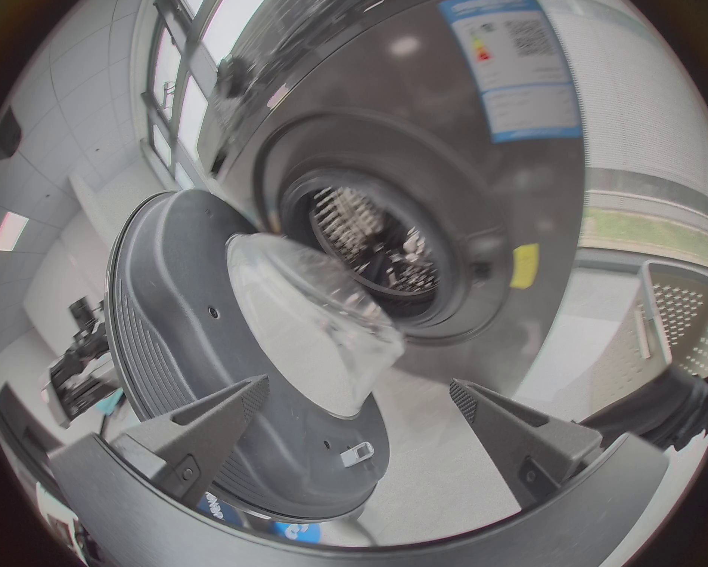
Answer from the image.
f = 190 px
Which of the spot at <493, 282> or the spot at <434, 315> is the shorter distance from the camera? Reply in plain English. Of the spot at <493, 282> and the spot at <434, 315>, the lower depth value goes to the spot at <493, 282>.
Check whether the spot at <488, 160> lies at a greater depth than the spot at <485, 275>. True or false? False.
What is the depth separation between the spot at <368, 126> and the spot at <288, 138>, the farther of the two? Give it in cm. Reply in plain English. Along the optical axis, the spot at <288, 138> lies beyond the spot at <368, 126> by 4.7 cm.
Are the camera and the spot at <457, 188> separated by more than 11 cm? True or false? True.
The spot at <493, 282> to the spot at <485, 275>, how far? Give it in cm. Reply in plain English. Taking depth into account, the spot at <493, 282> and the spot at <485, 275> are 1.3 cm apart.
